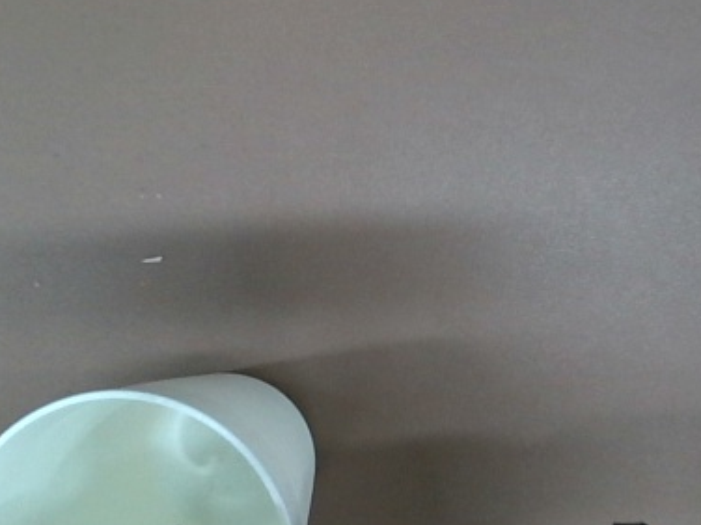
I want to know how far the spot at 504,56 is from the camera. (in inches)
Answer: 9.0 in.
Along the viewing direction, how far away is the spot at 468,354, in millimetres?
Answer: About 231 mm from the camera.
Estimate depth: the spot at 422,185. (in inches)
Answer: 9.1 in from the camera.
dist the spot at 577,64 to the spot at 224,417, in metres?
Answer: Looks like 0.152 m.
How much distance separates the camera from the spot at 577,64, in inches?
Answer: Estimated at 8.9 in.
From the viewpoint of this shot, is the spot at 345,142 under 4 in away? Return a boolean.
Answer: False
